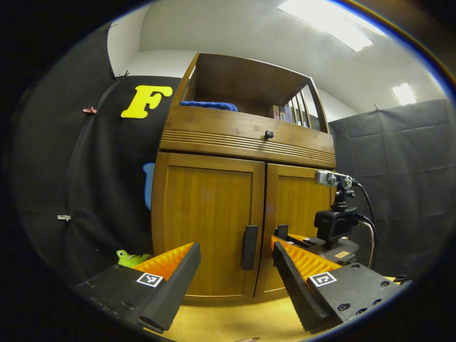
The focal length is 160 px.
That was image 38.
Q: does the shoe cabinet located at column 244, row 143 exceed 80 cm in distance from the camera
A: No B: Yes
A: A
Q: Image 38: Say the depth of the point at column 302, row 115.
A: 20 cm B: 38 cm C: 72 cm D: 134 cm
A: C
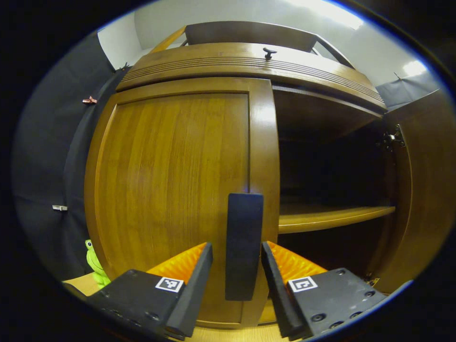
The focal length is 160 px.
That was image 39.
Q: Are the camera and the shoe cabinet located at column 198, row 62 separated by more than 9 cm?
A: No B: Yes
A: B
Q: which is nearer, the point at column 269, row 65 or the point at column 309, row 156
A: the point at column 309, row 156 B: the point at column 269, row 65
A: B
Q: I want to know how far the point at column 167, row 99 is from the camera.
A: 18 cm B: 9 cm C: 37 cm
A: A
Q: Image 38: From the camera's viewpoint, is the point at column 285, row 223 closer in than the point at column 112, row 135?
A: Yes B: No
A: A
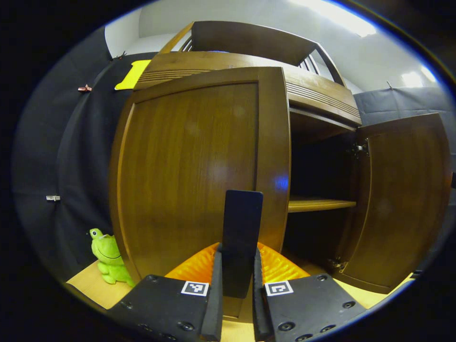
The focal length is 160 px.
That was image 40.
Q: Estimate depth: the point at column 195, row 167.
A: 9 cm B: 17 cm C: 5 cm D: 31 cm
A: B
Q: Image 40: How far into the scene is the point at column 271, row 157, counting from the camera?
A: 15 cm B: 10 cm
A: A
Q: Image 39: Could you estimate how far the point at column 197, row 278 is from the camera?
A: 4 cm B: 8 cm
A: B
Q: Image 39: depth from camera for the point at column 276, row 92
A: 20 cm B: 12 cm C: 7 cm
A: A
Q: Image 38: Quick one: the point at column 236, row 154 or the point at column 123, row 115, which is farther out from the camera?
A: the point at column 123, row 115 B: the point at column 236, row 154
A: A
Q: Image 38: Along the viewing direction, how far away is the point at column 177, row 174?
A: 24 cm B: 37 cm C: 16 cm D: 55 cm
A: B
